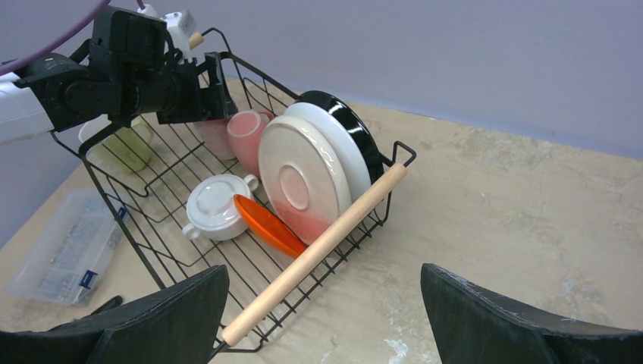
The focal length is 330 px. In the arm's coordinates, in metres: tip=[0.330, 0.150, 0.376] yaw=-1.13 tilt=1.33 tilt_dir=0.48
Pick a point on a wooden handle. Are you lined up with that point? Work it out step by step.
Wooden handle: at (275, 292)
Going straight down, the gripper lands at: (367, 360)
Error right in the picture ≈ -0.073 m
Error up in the picture ≈ 0.040 m
Picture right, in the arm's axes = (cos(yaw), sin(yaw)) = (cos(-1.13), sin(-1.13)) = (0.427, -0.904)
Picture up, in the arm's axes = (-sin(yaw), cos(yaw)) = (0.904, 0.427)
Move = error right × picture right + error up × picture up = -0.073 × (0.427, -0.904) + 0.040 × (0.904, 0.427) = (0.005, 0.083) m
New position = tip + move = (0.330, 0.150) + (0.005, 0.083) = (0.335, 0.233) m
Distance to move = √(0.005² + 0.083²) = 0.083 m
Lined up (within 0.02 m)? 0.083 ≥ 0.02, so no
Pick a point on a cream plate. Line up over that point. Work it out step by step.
Cream plate: at (300, 166)
Going straight down, the gripper lands at: (367, 360)
Error right in the picture ≈ -0.066 m
Error up in the picture ≈ 0.227 m
Picture right, in the arm's axes = (cos(yaw), sin(yaw)) = (cos(-1.13), sin(-1.13)) = (0.427, -0.904)
Picture up, in the arm's axes = (-sin(yaw), cos(yaw)) = (0.904, 0.427)
Move = error right × picture right + error up × picture up = -0.066 × (0.427, -0.904) + 0.227 × (0.904, 0.427) = (0.177, 0.157) m
New position = tip + move = (0.330, 0.150) + (0.177, 0.157) = (0.507, 0.307) m
Distance to move = √(0.177² + 0.157²) = 0.237 m
Lined up to begin with (within 0.02 m)? 0.237 ≥ 0.02, so no
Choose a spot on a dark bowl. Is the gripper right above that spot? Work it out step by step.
Dark bowl: at (315, 98)
Going straight down, the gripper lands at: (367, 360)
Error right in the picture ≈ -0.035 m
Error up in the picture ≈ 0.300 m
Picture right, in the arm's axes = (cos(yaw), sin(yaw)) = (cos(-1.13), sin(-1.13)) = (0.427, -0.904)
Picture up, in the arm's axes = (-sin(yaw), cos(yaw)) = (0.904, 0.427)
Move = error right × picture right + error up × picture up = -0.035 × (0.427, -0.904) + 0.300 × (0.904, 0.427) = (0.256, 0.160) m
New position = tip + move = (0.330, 0.150) + (0.256, 0.160) = (0.586, 0.310) m
Distance to move = √(0.256² + 0.160²) = 0.302 m
Lined up (within 0.02 m)? 0.302 ≥ 0.02, so no
